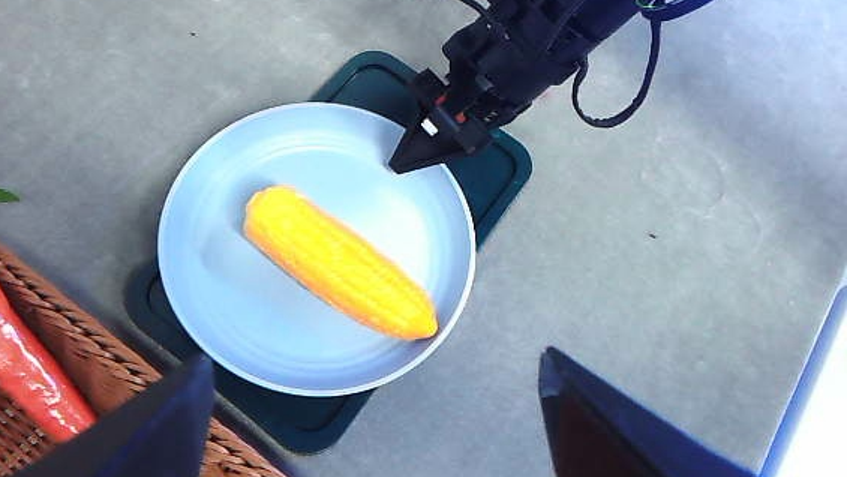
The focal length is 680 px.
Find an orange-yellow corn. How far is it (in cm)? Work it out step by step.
Pixel: (338, 260)
Edge pixels: (251, 200), (431, 335)
Span in the image = √((431 − 251)² + (335 − 200)²) = 225 px
Real span ≈ 13.9 cm
Depth = focal length × real span ÷ span in the image = 680 × 13.9 ÷ 225 = 42.0 cm
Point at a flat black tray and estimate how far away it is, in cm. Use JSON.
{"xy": [502, 168], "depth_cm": 50.1}
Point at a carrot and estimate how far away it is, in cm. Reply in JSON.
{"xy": [0, 341], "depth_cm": 35.8}
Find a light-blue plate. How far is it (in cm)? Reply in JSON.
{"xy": [234, 294], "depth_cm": 44.2}
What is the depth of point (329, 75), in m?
0.525
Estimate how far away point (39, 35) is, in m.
0.514
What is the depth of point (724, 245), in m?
0.497
